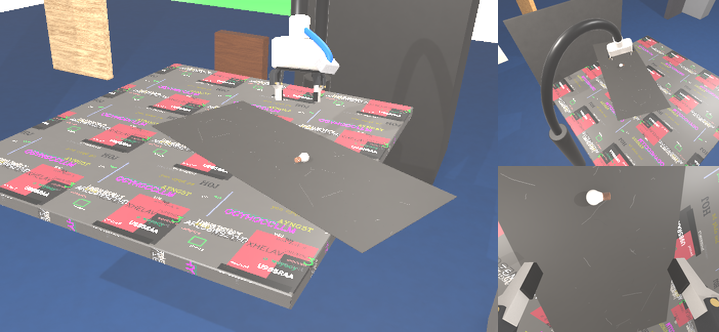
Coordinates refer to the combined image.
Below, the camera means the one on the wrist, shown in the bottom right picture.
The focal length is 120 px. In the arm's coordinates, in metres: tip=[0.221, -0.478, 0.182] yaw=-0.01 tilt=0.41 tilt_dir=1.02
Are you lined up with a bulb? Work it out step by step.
Bulb: at (597, 196)
Going straight down, the gripper lands at: (588, 227)
Gap right in the picture ≈ 0.015 m
Gap up in the picture ≈ 0.049 m
Picture right, in the arm's axes = (cos(yaw), sin(yaw)) = (cos(-0.01), sin(-0.01)) = (1.000, -0.010)
Picture up, in the arm's axes = (-sin(yaw), cos(yaw)) = (0.010, 1.000)
Move = gap right × picture right + gap up × picture up = 0.015 × (1.000, -0.010) + 0.049 × (0.010, 1.000) = (0.015, 0.049) m
New position = tip + move = (0.221, -0.478) + (0.015, 0.049) = (0.236, -0.429) m
Distance to move = √(0.015² + 0.049²) = 0.051 m
Lined up (within 0.02 m)? 0.051 ≥ 0.02, so no
